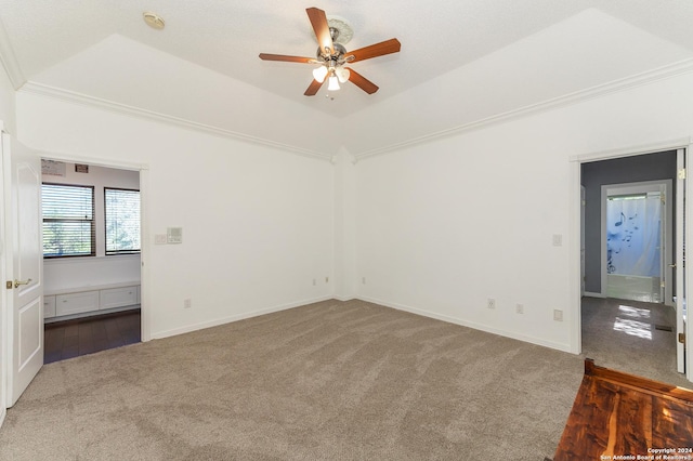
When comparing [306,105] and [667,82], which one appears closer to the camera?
[667,82]

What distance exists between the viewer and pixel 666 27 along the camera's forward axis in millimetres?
2295

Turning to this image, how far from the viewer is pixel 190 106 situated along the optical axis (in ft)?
12.0

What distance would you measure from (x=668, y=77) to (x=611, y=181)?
377cm

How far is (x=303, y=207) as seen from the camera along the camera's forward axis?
17.5ft

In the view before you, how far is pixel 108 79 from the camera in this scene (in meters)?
3.05

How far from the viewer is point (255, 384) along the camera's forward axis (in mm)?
2574

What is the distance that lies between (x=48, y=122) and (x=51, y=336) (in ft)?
9.22

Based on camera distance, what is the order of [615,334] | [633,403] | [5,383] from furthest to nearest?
1. [615,334]
2. [5,383]
3. [633,403]

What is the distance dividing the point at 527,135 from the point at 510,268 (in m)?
1.67

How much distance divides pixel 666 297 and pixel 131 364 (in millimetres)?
8172

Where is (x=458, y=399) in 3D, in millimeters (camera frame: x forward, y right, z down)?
(2346, 910, 1376)

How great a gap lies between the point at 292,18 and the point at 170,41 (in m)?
1.29

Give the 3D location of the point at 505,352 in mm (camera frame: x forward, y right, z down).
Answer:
(3234, 1776, 1364)

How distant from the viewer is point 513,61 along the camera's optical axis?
2971mm

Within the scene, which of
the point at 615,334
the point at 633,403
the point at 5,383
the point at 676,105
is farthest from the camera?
the point at 615,334

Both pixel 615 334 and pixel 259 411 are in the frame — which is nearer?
pixel 259 411

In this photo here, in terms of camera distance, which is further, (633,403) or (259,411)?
(259,411)

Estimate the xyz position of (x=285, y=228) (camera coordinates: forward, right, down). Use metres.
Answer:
(5.04, -1.07, -0.03)

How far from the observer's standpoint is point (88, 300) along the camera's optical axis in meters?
4.75

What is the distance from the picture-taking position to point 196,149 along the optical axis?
4.02 m

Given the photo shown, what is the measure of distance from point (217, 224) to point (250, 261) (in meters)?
0.78

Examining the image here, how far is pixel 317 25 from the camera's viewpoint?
193 centimetres
